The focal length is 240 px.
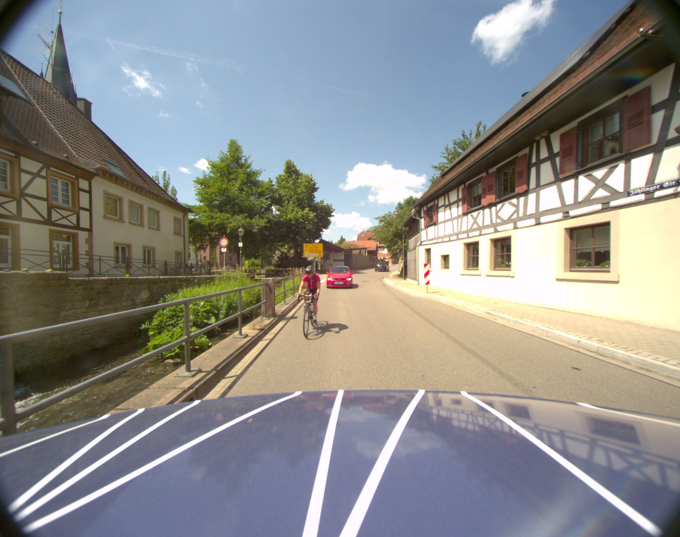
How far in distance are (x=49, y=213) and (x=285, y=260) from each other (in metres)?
22.4

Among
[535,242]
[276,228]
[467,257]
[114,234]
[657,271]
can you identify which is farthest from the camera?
[276,228]

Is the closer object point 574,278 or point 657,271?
point 657,271

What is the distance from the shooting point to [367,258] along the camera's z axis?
161 ft

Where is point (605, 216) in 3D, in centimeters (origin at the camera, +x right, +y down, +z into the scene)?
(622, -129, 562)

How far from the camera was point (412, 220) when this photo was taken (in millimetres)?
16971

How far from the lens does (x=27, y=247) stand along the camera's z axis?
10041 millimetres

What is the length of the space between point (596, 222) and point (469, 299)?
15.8 ft

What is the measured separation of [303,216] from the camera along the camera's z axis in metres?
27.4

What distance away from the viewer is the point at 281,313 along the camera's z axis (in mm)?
7946

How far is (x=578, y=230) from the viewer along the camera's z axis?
6011mm

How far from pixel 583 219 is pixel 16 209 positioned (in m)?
19.7

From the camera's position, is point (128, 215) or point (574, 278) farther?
point (128, 215)

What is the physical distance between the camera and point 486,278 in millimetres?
9219

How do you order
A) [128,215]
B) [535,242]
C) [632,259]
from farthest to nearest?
[128,215], [535,242], [632,259]

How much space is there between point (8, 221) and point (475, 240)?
18.7 meters

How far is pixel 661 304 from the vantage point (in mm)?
4555

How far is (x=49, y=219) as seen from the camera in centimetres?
1085

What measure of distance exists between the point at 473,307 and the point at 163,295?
10881 millimetres

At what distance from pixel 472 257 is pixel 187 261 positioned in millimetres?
23434

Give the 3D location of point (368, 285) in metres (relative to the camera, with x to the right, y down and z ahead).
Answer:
(2.06, 1.08, 17.89)

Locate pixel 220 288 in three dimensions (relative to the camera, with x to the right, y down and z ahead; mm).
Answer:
(-5121, 711, 10092)

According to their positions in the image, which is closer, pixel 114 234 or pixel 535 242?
pixel 535 242
